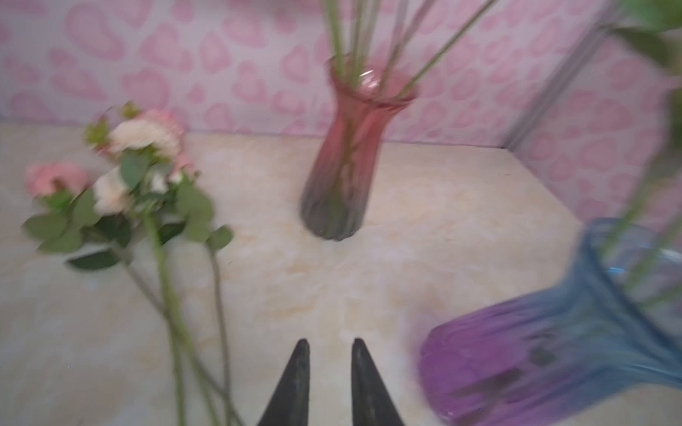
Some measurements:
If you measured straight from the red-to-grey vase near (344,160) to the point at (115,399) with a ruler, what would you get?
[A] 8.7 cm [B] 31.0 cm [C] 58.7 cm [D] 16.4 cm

[B]

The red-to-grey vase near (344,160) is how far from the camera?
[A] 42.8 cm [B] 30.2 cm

[B]

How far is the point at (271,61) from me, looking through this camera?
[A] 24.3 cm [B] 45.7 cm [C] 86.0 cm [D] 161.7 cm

[B]

